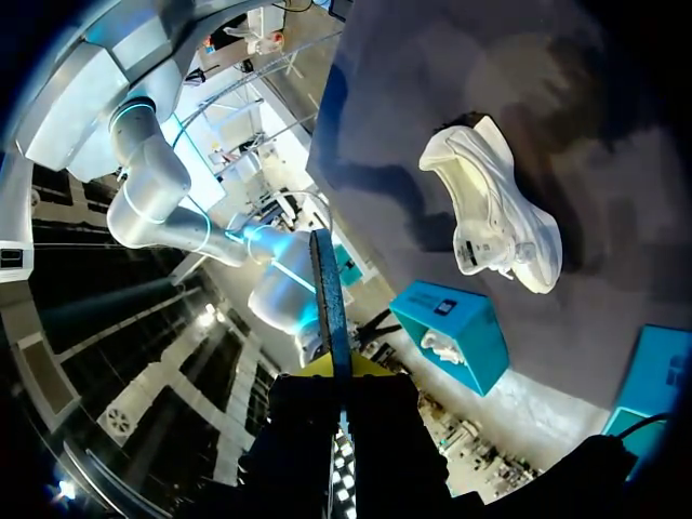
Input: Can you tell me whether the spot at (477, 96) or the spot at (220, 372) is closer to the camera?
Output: Looks like the spot at (477, 96).
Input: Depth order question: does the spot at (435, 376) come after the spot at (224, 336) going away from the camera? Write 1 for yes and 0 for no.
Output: 0
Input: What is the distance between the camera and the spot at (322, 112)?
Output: It's roughly 0.54 m from the lens.
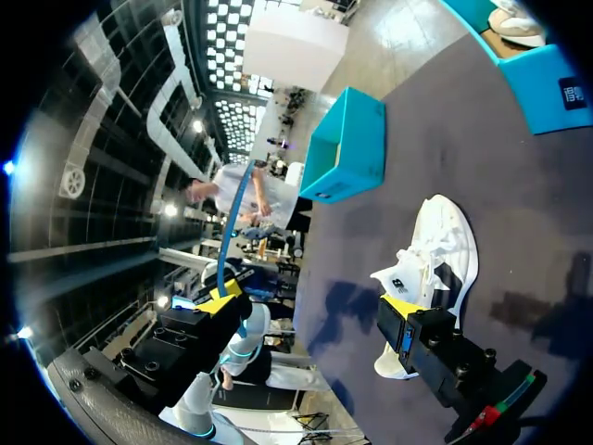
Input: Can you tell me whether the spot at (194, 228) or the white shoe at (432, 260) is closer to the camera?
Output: Looks like the white shoe at (432, 260).
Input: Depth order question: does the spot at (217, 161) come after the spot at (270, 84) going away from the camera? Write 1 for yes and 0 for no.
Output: 1
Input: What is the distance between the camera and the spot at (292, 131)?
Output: It's roughly 6.09 m from the lens.
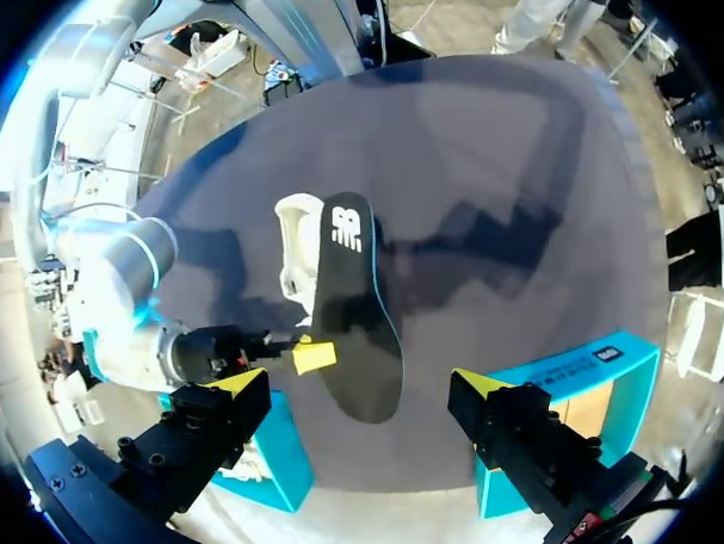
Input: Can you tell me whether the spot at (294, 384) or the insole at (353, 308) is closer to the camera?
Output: Looks like the insole at (353, 308).
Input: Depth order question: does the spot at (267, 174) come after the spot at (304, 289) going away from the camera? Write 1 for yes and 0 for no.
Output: 1
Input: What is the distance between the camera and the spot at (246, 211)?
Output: It's roughly 0.50 m from the lens.
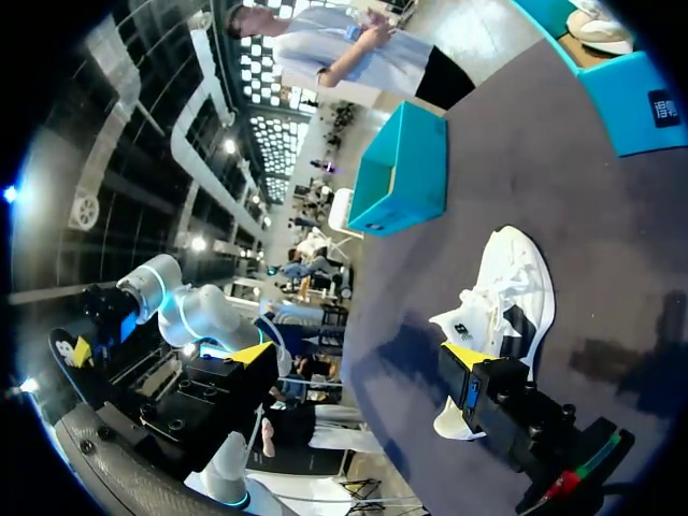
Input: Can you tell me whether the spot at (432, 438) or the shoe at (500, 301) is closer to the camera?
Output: Looks like the shoe at (500, 301).
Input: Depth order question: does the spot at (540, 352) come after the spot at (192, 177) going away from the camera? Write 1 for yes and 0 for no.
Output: 0
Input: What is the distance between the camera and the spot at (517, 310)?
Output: It's roughly 0.21 m from the lens.
